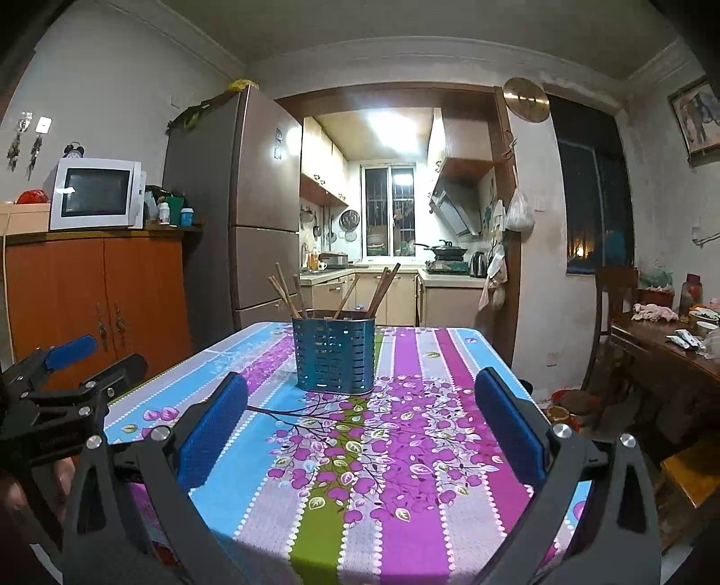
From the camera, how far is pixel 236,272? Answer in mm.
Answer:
Around 1050 mm
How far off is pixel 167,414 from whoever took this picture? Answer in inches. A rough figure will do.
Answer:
Around 14 in
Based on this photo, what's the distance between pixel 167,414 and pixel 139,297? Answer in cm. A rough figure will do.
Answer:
Around 69 cm
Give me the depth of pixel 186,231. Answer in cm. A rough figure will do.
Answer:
Around 102 cm
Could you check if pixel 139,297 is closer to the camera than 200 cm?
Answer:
Yep
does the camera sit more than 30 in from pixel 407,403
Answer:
Nope
